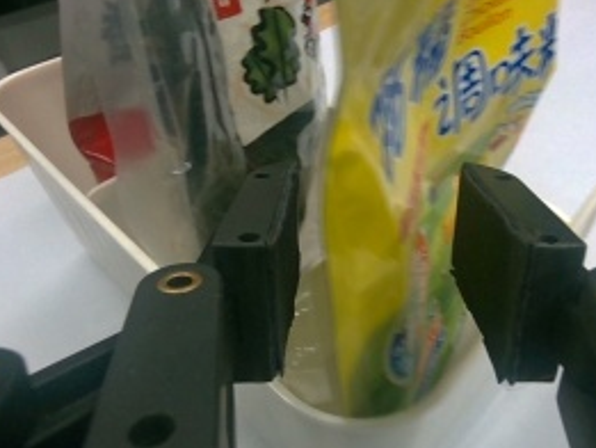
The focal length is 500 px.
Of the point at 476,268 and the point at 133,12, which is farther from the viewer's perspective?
the point at 133,12

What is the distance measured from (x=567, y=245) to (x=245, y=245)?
0.051m

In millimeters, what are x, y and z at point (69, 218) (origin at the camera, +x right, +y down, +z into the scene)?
(-108, -3, 249)

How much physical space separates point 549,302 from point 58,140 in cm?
24.7

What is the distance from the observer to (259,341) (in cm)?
8.5

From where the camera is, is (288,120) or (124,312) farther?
(124,312)

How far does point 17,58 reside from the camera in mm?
1512

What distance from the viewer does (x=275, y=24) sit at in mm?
165

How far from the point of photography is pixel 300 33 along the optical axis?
178mm

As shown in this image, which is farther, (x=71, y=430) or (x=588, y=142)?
(x=588, y=142)

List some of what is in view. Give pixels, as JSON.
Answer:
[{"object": "yellow pouch", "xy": [412, 213]}]

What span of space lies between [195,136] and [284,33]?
56 millimetres

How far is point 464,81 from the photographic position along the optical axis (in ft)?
0.424

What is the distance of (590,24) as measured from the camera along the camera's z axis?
444mm

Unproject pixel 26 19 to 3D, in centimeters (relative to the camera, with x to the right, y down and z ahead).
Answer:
(-76.4, -57.9, 148.0)

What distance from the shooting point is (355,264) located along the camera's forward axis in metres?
0.105

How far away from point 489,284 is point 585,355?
2.2cm

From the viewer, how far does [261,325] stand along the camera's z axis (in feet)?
0.276
